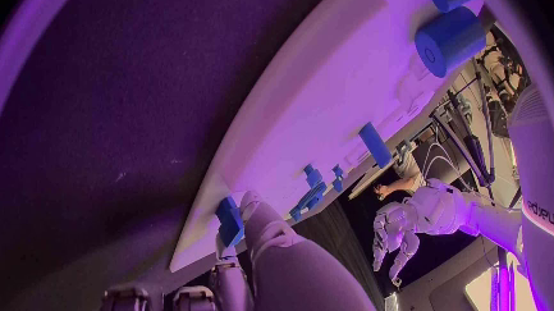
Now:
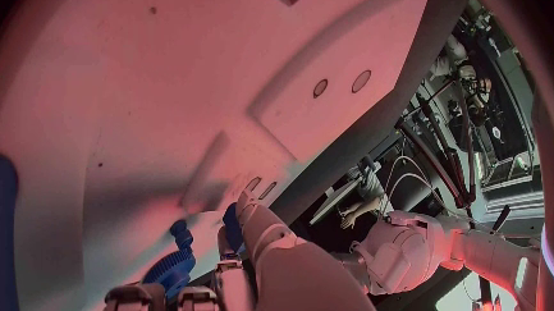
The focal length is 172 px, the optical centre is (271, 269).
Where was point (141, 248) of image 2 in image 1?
[324, 172]
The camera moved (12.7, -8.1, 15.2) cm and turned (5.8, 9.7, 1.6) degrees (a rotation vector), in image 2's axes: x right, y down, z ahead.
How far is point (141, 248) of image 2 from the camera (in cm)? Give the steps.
Same point in image 1: (324, 172)
Lens distortion: too large to triangulate
Depth ≈ 10.3 cm
